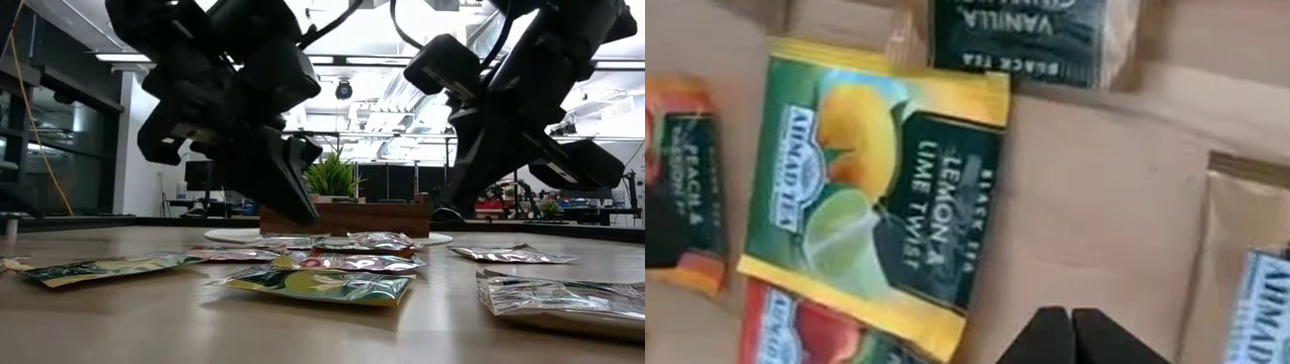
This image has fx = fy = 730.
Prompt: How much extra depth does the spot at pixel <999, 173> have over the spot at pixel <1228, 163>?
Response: About 3.0 centimetres

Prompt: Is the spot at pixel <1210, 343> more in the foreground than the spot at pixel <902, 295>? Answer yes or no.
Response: Yes

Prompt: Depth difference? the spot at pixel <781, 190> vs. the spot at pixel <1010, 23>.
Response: About 4.3 centimetres

